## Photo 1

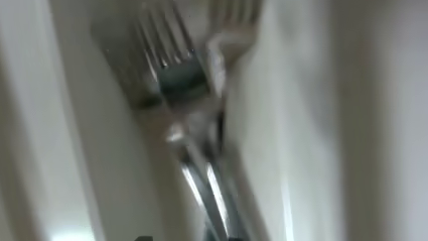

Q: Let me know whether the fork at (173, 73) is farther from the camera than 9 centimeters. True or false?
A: True
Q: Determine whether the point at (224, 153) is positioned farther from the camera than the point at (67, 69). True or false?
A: True
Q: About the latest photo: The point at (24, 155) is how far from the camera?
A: 19.5 centimeters
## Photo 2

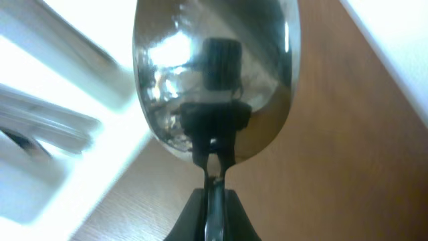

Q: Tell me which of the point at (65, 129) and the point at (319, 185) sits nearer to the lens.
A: The point at (65, 129)
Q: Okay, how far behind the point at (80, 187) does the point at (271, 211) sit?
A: 7.7 centimeters
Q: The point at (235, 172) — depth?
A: 26.0 centimeters
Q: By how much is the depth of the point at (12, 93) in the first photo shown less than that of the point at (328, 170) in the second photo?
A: 12.2 centimeters
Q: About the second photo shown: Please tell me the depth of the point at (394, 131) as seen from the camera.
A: 35.2 centimeters
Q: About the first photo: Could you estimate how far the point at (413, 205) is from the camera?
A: 17.7 centimeters
